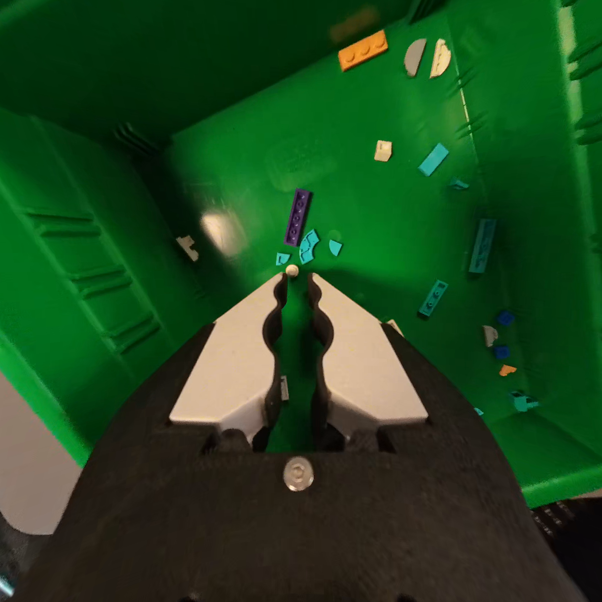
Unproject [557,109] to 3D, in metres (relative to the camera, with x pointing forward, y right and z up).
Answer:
(0.102, 0.104, 0.077)

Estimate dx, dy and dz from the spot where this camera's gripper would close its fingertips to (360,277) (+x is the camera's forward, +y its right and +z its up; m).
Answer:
(0.010, 0.038, 0.000)

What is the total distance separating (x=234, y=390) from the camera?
7.1cm

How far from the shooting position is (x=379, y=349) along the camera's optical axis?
84 millimetres

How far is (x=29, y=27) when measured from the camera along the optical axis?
7.2 cm

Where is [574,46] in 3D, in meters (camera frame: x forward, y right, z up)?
(0.089, 0.096, 0.090)

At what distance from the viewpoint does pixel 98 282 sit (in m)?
0.098

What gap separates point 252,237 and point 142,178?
0.072 meters

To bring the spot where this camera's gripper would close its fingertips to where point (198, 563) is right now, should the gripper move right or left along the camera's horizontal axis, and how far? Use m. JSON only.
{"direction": "left", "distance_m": 0.016}

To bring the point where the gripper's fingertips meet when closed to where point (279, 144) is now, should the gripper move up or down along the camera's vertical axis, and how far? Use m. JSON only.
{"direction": "up", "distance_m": 0.073}

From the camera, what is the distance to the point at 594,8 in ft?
0.269

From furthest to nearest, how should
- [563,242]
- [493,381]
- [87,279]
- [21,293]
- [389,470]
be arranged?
[493,381]
[563,242]
[87,279]
[21,293]
[389,470]

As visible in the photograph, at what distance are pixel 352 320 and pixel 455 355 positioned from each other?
0.394 feet

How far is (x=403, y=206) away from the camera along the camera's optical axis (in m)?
0.151

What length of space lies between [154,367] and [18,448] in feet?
0.673

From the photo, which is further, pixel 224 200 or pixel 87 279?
pixel 224 200

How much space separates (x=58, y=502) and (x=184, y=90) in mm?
323

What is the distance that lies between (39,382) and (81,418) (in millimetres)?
15

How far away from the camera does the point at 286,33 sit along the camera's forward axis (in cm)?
10.8

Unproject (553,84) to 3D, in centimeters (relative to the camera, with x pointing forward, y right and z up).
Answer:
(10.0, 9.9, 8.5)

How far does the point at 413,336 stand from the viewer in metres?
0.172

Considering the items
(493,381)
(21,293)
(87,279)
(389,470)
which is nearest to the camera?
(389,470)

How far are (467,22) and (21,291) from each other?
208 mm

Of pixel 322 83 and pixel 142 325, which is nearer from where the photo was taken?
pixel 142 325

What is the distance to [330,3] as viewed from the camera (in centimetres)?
10.3

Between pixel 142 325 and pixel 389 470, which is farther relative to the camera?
pixel 142 325

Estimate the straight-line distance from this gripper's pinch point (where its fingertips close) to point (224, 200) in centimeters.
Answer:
6.4
